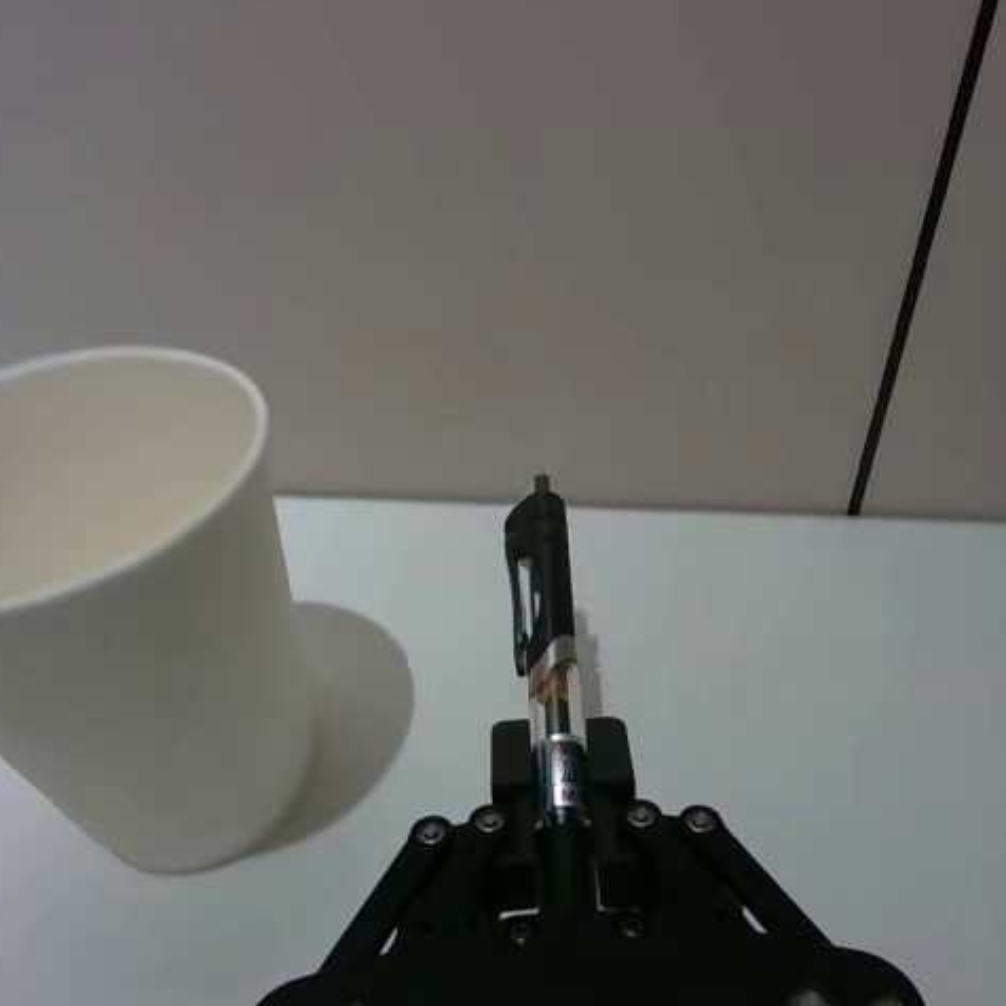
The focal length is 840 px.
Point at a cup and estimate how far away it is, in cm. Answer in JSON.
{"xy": [81, 476], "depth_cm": 20.3}
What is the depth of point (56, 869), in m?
0.227
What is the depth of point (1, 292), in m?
0.294
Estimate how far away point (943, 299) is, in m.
0.255
